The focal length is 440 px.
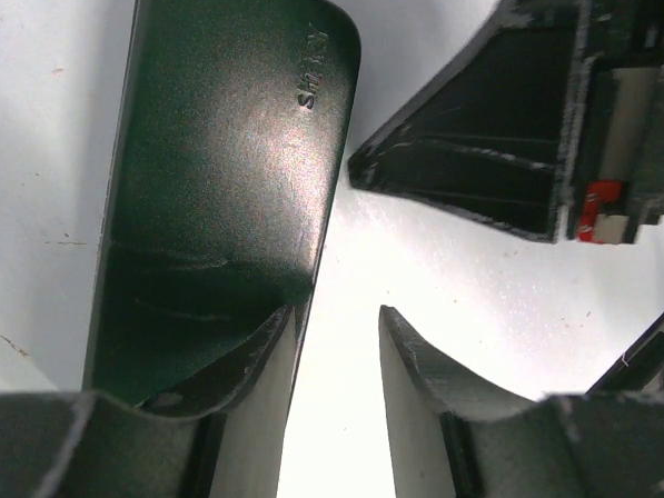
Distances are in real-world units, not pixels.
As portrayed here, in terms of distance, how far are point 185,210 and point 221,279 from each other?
0.081 ft

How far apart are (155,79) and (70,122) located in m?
0.039

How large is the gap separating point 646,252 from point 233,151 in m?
0.287

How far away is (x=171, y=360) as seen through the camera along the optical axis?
0.452ft

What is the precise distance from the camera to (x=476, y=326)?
23.3 centimetres

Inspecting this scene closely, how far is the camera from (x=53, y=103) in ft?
0.447

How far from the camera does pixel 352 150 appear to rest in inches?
7.10

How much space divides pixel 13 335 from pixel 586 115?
0.184m

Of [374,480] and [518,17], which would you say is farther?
[374,480]

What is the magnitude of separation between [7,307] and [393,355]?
12.6cm

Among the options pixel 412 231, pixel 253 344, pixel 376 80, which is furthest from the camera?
pixel 412 231

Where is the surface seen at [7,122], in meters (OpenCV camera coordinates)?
(-0.098, -0.038, 0.132)

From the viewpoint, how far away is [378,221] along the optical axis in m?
0.194

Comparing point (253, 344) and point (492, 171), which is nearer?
point (253, 344)

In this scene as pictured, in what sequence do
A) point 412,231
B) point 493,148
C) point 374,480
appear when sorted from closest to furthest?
point 493,148
point 412,231
point 374,480

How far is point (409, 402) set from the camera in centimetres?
8.3

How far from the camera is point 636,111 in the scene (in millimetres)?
102

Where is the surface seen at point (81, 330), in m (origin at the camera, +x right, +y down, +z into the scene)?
(-0.088, 0.029, 0.153)

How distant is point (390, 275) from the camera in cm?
20.3

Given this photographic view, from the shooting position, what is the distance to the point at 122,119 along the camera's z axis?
12.1 cm

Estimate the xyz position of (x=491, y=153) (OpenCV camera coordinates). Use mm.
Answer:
(50, -30, 136)

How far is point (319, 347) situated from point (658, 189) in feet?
0.454

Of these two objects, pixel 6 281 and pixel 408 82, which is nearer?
pixel 6 281
